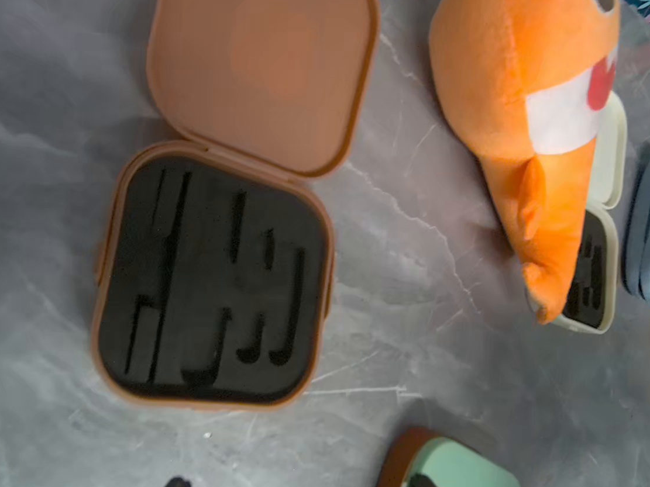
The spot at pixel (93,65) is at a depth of 17 centimetres.
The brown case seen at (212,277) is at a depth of 18 centimetres.
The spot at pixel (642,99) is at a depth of 48 centimetres.
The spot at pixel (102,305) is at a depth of 15 centimetres.
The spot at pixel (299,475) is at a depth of 21 centimetres.
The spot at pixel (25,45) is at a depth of 16 centimetres.
